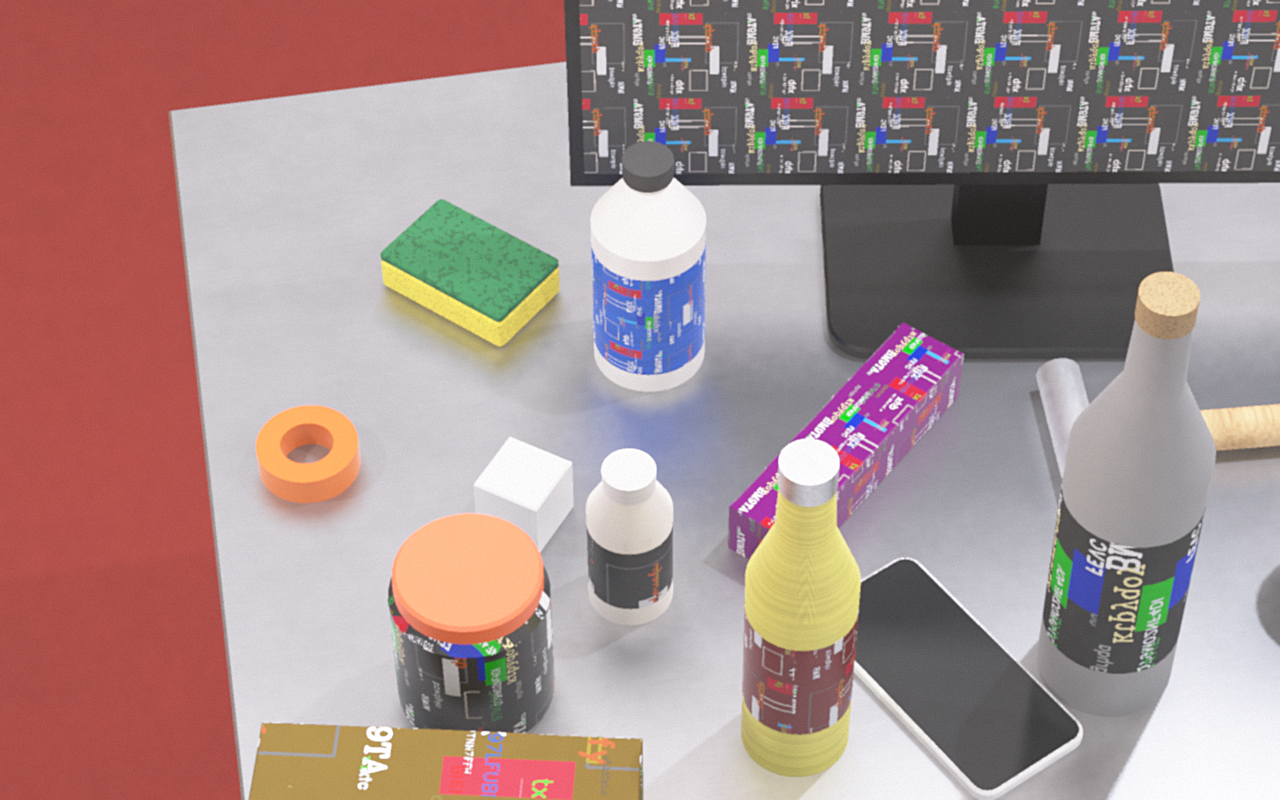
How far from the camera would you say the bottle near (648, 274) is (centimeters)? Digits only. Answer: 176
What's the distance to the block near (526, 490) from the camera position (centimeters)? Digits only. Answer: 173
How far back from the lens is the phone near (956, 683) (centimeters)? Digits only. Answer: 168
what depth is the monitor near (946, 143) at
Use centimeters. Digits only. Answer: 183
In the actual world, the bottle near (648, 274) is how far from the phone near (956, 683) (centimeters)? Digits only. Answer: 30
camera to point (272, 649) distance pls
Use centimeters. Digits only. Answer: 171
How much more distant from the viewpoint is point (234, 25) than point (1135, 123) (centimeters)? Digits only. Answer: 118
